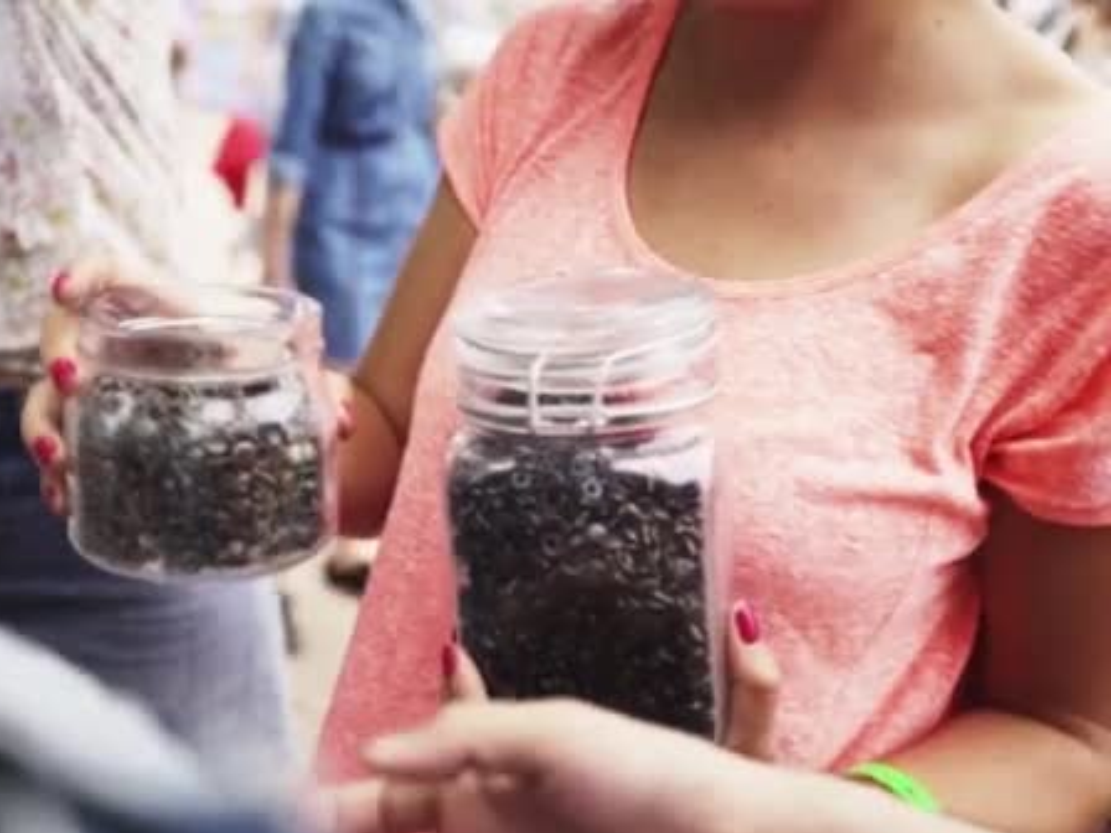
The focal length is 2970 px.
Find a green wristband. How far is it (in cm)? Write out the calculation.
Location: (898, 787)
Edges: (856, 767), (941, 806)
Apparent size = sqrt((941 - 856)**2 + (806 - 767)**2) = 94 px
True size ~ 3.6 cm
Depth = focal length * true size / apparent size = 2970 * 3.6 / 94 = 113.7 cm
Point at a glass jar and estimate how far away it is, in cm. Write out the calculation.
Location: (593, 497)
Edges: (574, 278), (608, 705)
Apparent size = sqrt((608 - 574)**2 + (705 - 278)**2) = 428 px
True size ~ 16.3 cm
Depth = focal length * true size / apparent size = 2970 * 16.3 / 428 = 113.1 cm
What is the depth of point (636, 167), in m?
1.286
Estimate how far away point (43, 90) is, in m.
1.583
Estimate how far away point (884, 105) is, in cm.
123.1
